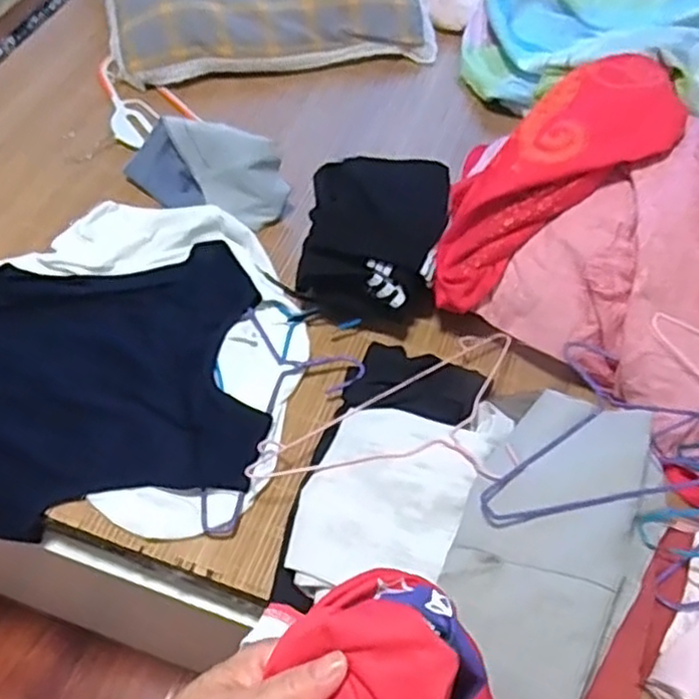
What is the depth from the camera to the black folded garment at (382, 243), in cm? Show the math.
Edges: (377, 158), (377, 328)
Physical size parallel to the image plane: about 22.1 cm
Apparent size = 328 - 158 = 170 px
Focal length: about 710 px
Distance = focal length * physical size / apparent size = 710 * 22.1 / 170 = 92.3 cm
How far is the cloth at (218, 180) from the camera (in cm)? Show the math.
Edges: (126, 165), (288, 208)
Physical size parallel to the image plane: about 22.9 cm
Apparent size = sqrt((288 - 126)^2 + (208 - 165)^2) = 168 px
Distance = focal length * physical size / apparent size = 710 * 22.9 / 168 = 96.8 cm
